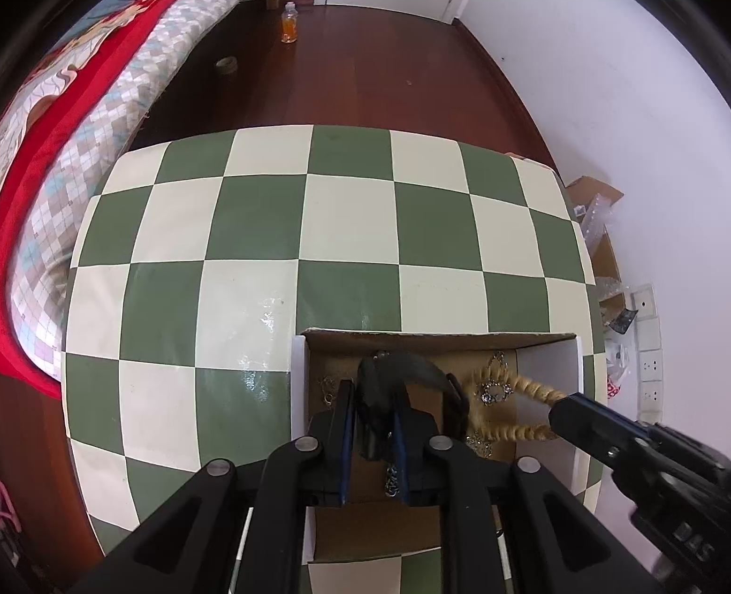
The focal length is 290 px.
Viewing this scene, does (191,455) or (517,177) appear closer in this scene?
(191,455)

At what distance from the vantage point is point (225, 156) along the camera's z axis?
0.220 m

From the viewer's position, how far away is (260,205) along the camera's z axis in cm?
21.3

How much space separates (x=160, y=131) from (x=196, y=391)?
104.0 cm

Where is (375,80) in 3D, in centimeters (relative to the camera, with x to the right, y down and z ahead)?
(3.6, -86.0, 90.3)

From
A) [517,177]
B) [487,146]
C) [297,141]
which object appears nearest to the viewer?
[297,141]

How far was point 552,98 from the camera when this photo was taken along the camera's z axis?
766mm

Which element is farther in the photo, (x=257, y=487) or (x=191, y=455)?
(x=191, y=455)

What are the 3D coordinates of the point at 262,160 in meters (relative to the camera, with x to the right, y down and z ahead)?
(-0.091, -0.122, 0.224)

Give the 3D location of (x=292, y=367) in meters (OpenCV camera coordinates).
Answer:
(-0.032, 0.031, 0.122)

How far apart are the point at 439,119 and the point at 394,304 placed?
38.95 inches

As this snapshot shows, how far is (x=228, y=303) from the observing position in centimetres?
19.1

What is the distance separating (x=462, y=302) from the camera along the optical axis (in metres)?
0.222

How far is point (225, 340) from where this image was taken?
184 mm

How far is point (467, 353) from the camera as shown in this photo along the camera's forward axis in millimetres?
210

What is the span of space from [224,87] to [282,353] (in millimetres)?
1141

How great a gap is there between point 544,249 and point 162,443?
0.386 metres

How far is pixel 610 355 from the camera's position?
535 millimetres

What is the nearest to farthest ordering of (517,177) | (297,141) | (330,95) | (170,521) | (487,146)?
(170,521)
(297,141)
(517,177)
(330,95)
(487,146)

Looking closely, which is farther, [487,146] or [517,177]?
[487,146]

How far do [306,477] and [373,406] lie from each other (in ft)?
0.122

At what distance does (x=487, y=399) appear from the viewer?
20.3 centimetres

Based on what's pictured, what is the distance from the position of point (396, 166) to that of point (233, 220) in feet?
0.492
